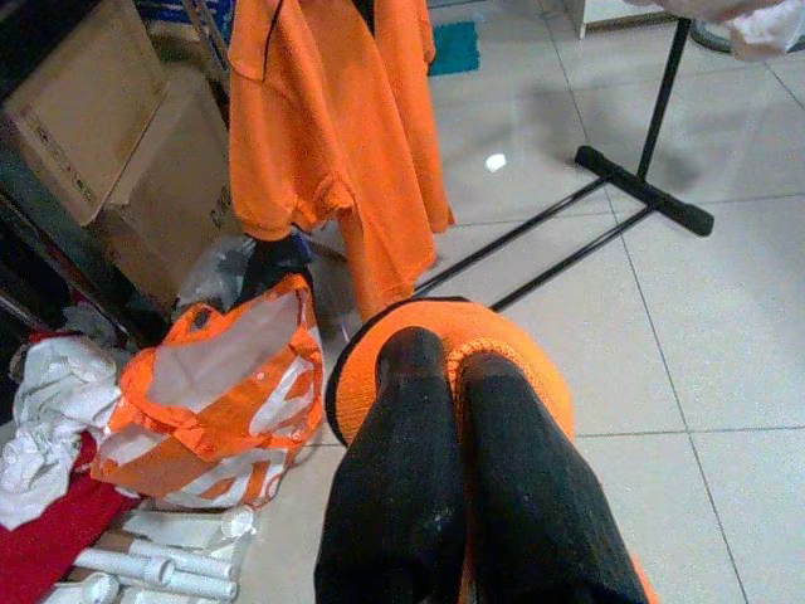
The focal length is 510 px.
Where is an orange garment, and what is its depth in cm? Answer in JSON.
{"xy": [333, 126], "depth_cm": 57.3}
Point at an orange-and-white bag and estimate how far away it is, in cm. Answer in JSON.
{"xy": [216, 412], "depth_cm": 67.8}
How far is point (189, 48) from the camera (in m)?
1.030
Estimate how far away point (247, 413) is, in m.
0.708
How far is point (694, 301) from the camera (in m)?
0.938
